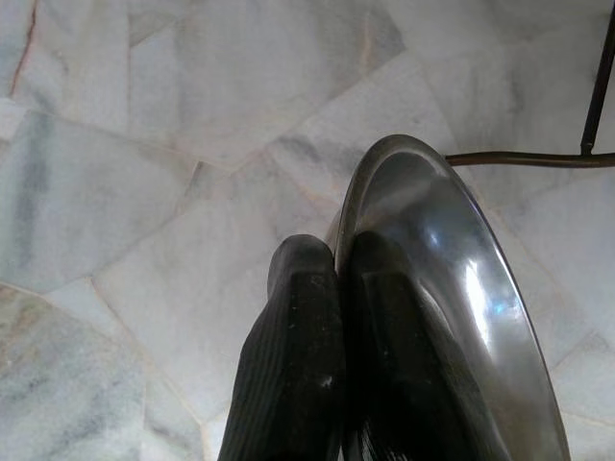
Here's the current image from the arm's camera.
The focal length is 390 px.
The spot at pixel (x=28, y=90) sits deeper in the scene than the spot at pixel (x=405, y=329), by 717 millimeters.
In this image, the depth of the spot at pixel (x=262, y=208) is roughly 719 millimeters.
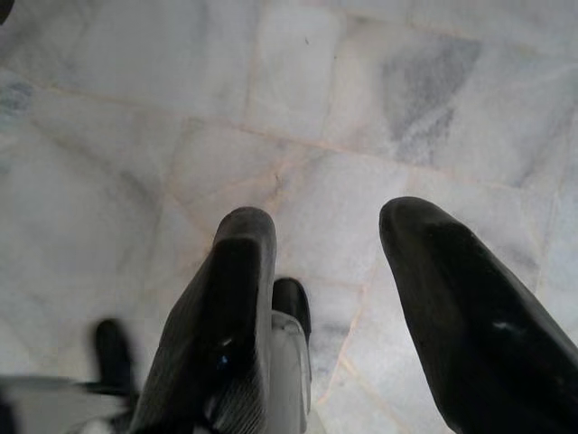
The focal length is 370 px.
In this image, the depth of the spot at pixel (x=393, y=169) is roughly 652 millimeters.
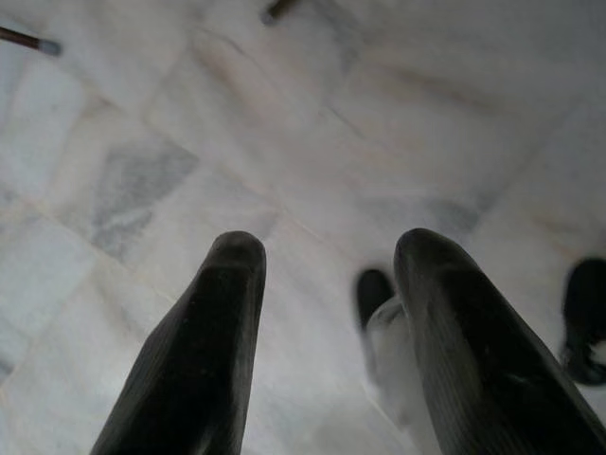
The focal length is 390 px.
In this image, the depth of the spot at pixel (x=75, y=284) is roughly 737 millimeters.
